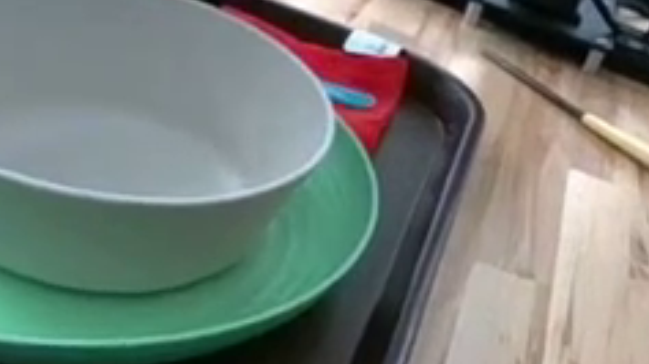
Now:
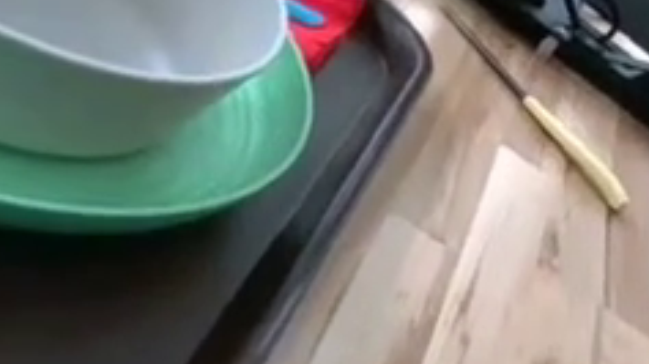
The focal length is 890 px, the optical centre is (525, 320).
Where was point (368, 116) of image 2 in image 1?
[434, 175]
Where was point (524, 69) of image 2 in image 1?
[575, 89]
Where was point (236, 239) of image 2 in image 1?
[335, 324]
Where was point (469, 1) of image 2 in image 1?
[508, 38]
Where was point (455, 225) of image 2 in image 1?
[541, 258]
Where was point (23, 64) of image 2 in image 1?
[105, 217]
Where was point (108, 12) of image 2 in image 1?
[175, 146]
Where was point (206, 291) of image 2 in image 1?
out of view
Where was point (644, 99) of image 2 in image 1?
out of view
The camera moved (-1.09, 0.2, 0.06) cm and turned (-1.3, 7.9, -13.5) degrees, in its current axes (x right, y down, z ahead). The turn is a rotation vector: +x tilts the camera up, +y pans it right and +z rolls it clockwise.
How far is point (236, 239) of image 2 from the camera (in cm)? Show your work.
Same point in image 1: (335, 324)
Lens distortion: small
Without the rotation = (335, 324) rotated by (1.3, -7.9, 13.5) degrees = (210, 243)
Parallax in x = 210 − 236 = -26 px
Pixels from centre = 210 − 525 = -315 px
Depth = (focal length × move right − pixels from centre × move ahead) ÷ parallax = (890 × (-1.09) − (-315) × 0.06) ÷ (-26) = (-970.1 − (-18.9)) ÷ (-26) = -951.2 ÷ (-26) = 36.6 cm
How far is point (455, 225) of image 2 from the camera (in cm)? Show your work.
Same point in image 1: (541, 258)
Lens distortion: small
Without the rotation = (541, 258) rotated by (1.3, -7.9, 13.5) degrees = (435, 228)
Parallax in x = 435 − 455 = -20 px
Pixels from centre = 435 − 525 = -90 px
Depth = (focal length × move right − pixels from centre × move ahead) ÷ parallax = (890 × (-1.09) − (-90) × 0.06) ÷ (-20) = (-970.1 − (-5.4)) ÷ (-20) = -964.7 ÷ (-20) = 48.2 cm
